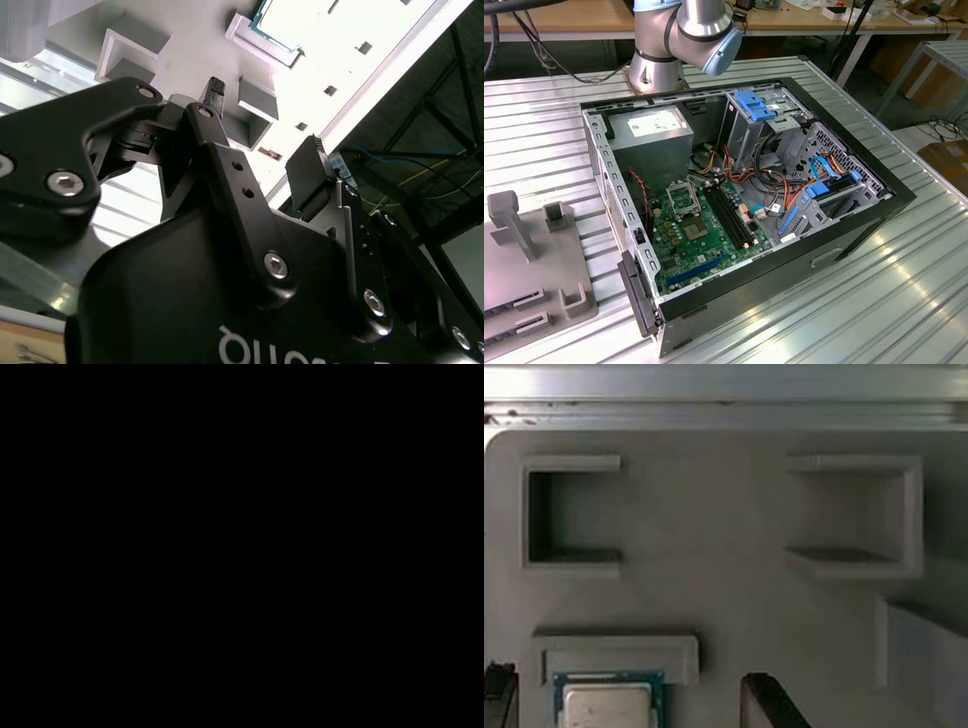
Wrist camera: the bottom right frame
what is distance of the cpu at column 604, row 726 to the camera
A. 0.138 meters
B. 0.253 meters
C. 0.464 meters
B. 0.253 meters
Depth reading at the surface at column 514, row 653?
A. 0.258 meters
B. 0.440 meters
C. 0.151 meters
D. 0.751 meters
A. 0.258 meters
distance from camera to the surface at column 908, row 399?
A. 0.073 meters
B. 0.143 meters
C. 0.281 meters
C. 0.281 meters
